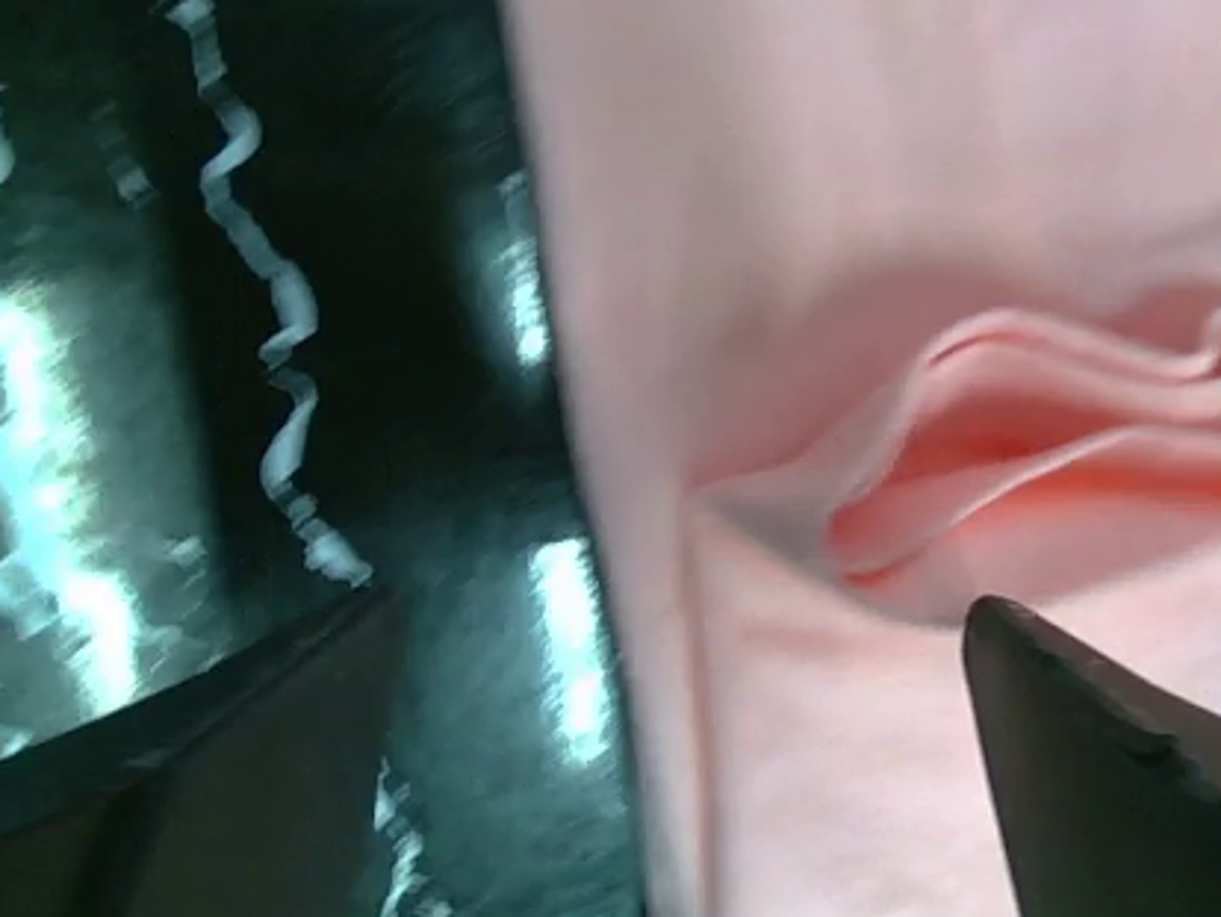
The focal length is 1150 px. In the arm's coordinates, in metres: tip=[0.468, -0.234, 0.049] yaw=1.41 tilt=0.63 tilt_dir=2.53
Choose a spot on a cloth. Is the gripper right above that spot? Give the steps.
Cloth: at (1089, 163)
Going straight down, the gripper lands at: (619, 533)
Offset right in the image ≈ 0.076 m
Offset up in the image ≈ 0.057 m
Image right, in the arm's axes = (cos(yaw), sin(yaw)) = (cos(1.41), sin(1.41)) = (0.160, 0.987)
Image up, in the arm's axes = (-sin(yaw), cos(yaw)) = (-0.987, 0.160)
Move = offset right × image right + offset up × image up = 0.076 × (0.160, 0.987) + 0.057 × (-0.987, 0.160) = (-0.044, 0.084) m
Goal = tip + move = (0.468, -0.234) + (-0.044, 0.084) = (0.424, -0.150) m
Distance to move = √((-0.044)² + 0.084²) = 0.095 m
Lined up (within 0.02 m)? 0.095 ≥ 0.02, so no
